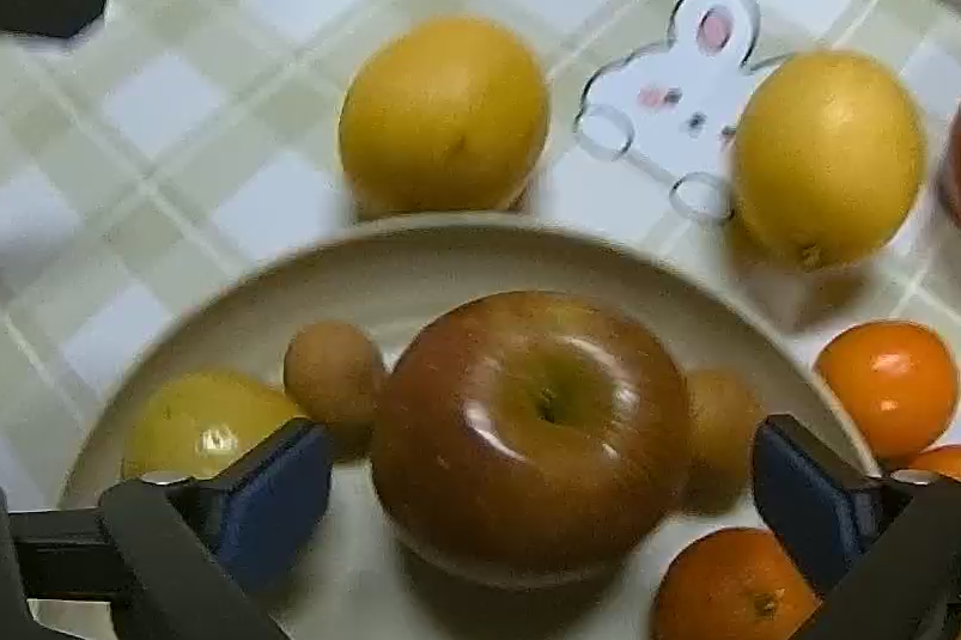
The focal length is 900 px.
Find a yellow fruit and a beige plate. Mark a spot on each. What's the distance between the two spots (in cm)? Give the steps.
Yellow fruit: at (825, 160), depth ≈ 22.1 cm
Beige plate: at (359, 603), depth ≈ 19.4 cm
Difference across the image ≈ 15.6 cm
Depth difference = 22.1 − 19.4 = 2.7 cm
Straight-line distance = √(difference across the image² + depth difference²) = √(15.6² + 2.7²) = 15.8 cm
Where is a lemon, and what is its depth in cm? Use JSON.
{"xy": [200, 420], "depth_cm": 17.2}
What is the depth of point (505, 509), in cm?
14.2
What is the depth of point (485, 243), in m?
0.224
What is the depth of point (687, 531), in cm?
20.6
